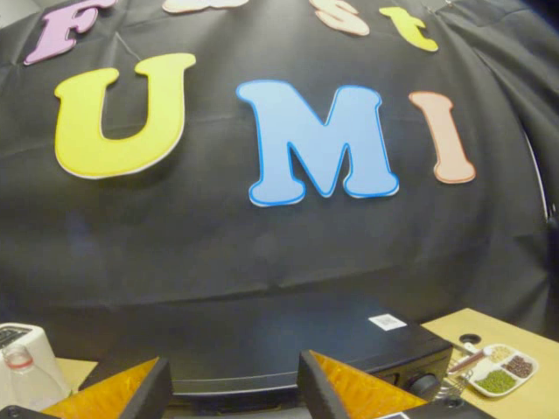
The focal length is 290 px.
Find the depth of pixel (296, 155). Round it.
~59 cm
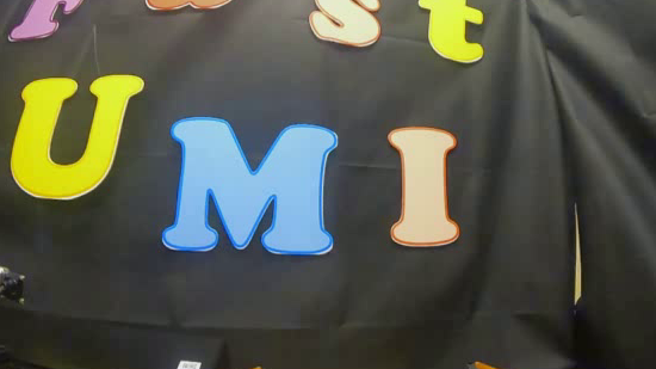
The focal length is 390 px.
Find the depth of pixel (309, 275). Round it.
~75 cm
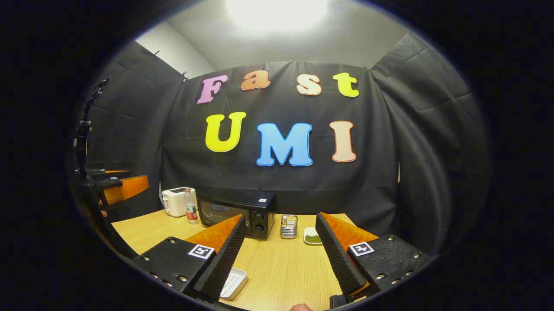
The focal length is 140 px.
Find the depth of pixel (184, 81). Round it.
~105 cm
